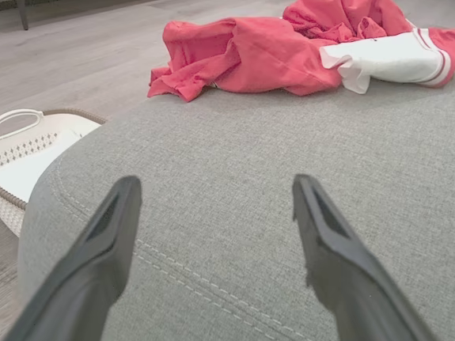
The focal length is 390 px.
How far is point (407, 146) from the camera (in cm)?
29.3
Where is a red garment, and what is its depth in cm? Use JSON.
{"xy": [244, 54], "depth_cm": 34.9}
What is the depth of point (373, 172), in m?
0.270
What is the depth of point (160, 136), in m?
0.318
